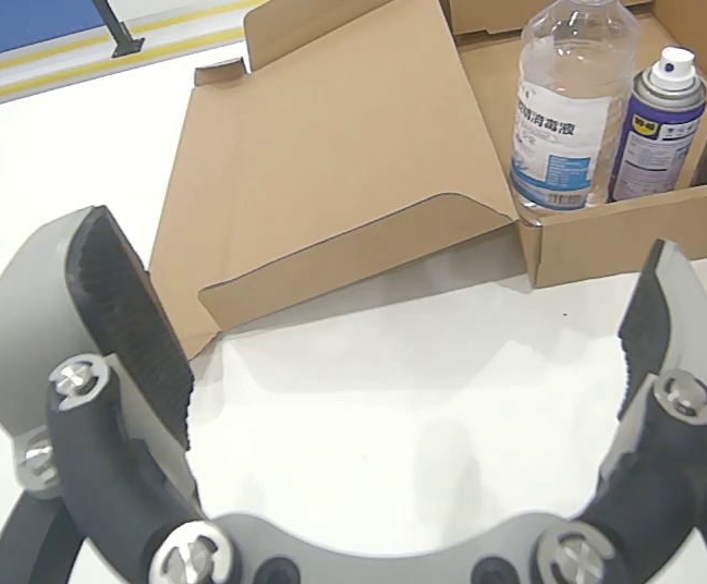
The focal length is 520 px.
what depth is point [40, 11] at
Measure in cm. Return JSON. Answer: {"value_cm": 221.8}
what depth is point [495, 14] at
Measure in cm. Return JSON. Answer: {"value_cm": 46.9}
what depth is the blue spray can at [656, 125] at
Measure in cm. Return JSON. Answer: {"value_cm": 28.4}
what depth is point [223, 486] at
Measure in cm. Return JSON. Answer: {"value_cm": 30.9}
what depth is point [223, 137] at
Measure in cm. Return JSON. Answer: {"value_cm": 46.9}
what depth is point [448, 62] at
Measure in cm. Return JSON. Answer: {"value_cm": 37.9}
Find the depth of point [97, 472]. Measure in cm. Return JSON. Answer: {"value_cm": 7.9}
